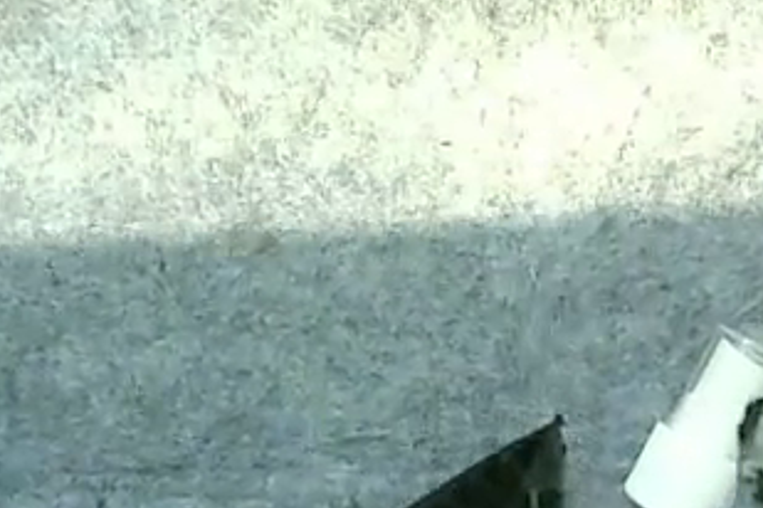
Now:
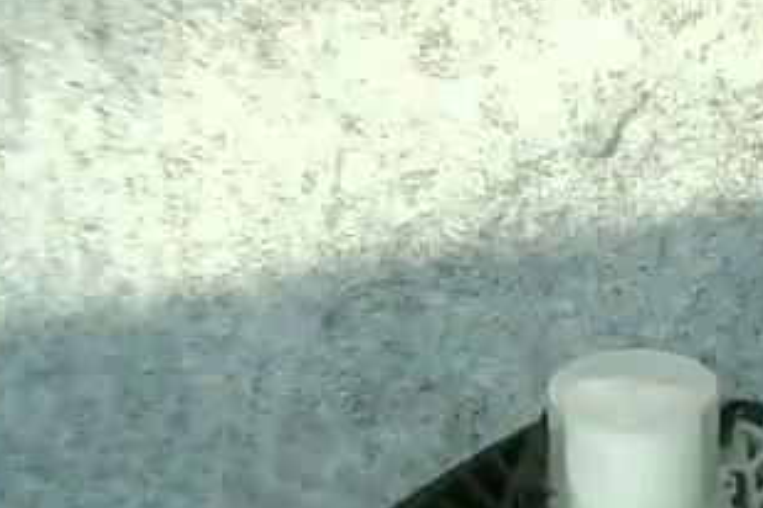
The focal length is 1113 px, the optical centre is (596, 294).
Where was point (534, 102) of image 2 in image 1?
out of view
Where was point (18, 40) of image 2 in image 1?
[433, 11]
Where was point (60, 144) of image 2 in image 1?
[442, 83]
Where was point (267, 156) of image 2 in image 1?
[586, 106]
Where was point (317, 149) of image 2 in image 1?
[621, 104]
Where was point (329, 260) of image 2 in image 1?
[613, 183]
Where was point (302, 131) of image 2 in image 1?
[613, 91]
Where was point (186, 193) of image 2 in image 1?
[522, 125]
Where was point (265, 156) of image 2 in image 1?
[584, 106]
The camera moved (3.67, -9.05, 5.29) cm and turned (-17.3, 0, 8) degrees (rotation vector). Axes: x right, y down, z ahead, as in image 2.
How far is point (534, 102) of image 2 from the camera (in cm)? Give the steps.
Match in image 1: out of view, so can't triangulate
Estimated depth: about 16.3 cm
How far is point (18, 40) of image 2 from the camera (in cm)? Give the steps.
Match in image 1: (433, 11)
Lens distortion: small
Without the rotation = (433, 11) rotated by (17.3, 0, -8) degrees = (343, -358)
Parallax in y = -358 - 40 = -398 px
Pixels from centre = -358 - 294 = -652 px
Depth = (focal length * move down - pixels from centre * move ahead) / parallax = (1113 * (-9.05) - (-652) * 5.29) / (-398) = (-10072.65 - (-3449.08)) / (-398) = -6623.57 / (-398) = 16.6 cm
